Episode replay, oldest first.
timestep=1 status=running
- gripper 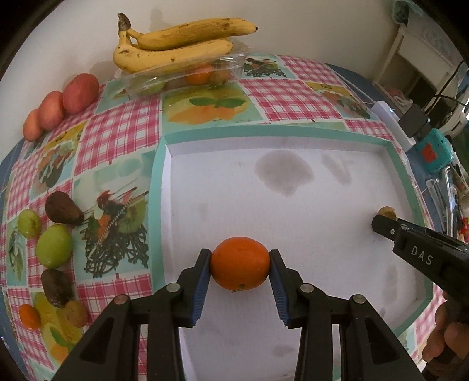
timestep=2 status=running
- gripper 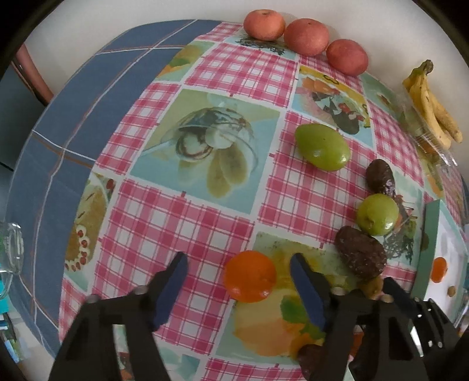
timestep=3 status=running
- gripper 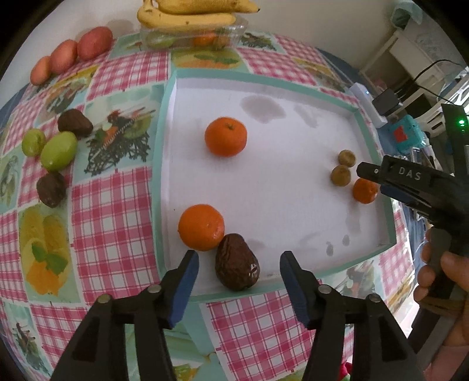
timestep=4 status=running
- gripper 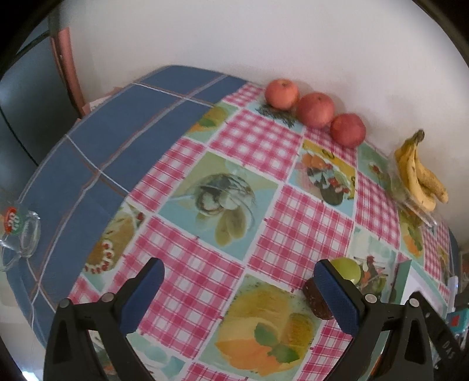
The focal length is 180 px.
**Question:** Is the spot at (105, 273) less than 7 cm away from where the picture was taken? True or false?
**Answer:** False

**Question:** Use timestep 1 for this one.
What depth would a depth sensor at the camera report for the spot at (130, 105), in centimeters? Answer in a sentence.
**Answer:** I'd say 20.0 cm.

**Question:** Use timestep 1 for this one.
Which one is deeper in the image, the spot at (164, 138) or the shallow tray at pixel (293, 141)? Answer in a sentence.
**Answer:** It would be the shallow tray at pixel (293, 141).

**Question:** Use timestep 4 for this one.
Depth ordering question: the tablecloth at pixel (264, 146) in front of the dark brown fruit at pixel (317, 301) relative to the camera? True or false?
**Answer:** False

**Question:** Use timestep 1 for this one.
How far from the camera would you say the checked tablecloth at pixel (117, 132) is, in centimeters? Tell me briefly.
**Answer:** Somewhere near 17.4 cm.

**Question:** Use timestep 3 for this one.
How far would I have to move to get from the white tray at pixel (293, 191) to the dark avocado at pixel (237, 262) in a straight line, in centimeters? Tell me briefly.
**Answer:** Around 10.0 cm, point to point.

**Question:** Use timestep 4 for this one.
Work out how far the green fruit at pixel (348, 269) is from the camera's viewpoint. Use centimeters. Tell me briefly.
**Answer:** 16.6 cm from the camera.

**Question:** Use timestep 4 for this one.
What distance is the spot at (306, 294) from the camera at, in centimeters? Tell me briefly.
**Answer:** Somewhere near 17.2 cm.

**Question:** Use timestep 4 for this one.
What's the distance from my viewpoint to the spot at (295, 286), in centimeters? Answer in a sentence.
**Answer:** That's 18.6 cm.

